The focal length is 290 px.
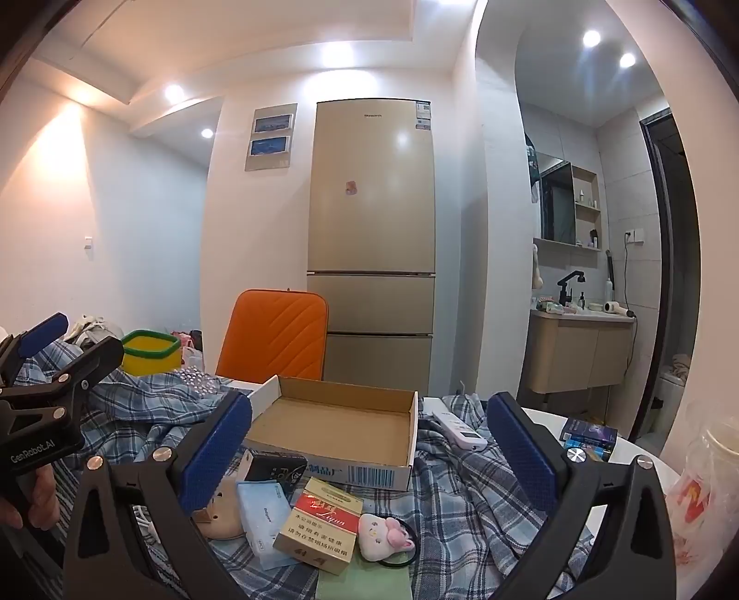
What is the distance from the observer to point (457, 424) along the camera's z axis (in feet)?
1.194

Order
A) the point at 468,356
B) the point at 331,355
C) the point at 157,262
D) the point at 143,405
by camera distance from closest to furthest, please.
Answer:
the point at 143,405
the point at 331,355
the point at 468,356
the point at 157,262

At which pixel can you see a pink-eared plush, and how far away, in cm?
[380,535], 17.3 cm

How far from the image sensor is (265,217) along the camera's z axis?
1626mm

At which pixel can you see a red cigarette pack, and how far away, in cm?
(318, 525), 17.1 cm

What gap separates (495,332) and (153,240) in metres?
3.364

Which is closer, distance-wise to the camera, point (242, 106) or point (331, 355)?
point (331, 355)

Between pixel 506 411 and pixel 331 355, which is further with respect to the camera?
pixel 331 355

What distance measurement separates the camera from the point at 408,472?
0.256 metres

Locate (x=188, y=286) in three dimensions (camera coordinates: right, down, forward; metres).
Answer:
(-2.272, -0.311, 3.047)

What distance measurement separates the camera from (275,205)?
5.288ft

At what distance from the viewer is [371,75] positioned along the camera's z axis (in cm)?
145.4

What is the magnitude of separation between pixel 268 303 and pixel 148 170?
2.965 metres

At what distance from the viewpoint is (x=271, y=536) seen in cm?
16.1

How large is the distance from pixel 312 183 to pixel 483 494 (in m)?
1.180

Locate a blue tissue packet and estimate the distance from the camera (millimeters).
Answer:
[262, 513], 179 millimeters

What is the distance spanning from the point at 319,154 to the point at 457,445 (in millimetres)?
1177

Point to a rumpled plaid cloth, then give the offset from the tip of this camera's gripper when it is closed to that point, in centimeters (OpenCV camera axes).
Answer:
(467, 490), offset (10.7, 16.0, 12.4)

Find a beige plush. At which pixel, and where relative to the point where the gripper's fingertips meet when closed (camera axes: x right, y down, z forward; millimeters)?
(220, 516), offset (-136, 149, 51)

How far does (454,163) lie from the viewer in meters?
1.538

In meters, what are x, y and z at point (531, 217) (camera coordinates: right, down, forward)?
(0.763, -0.445, 1.127)

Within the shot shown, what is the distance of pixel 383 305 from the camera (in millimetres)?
1137

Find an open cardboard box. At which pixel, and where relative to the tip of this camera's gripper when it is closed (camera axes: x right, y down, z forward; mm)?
(337,424), offset (-48, 131, 268)
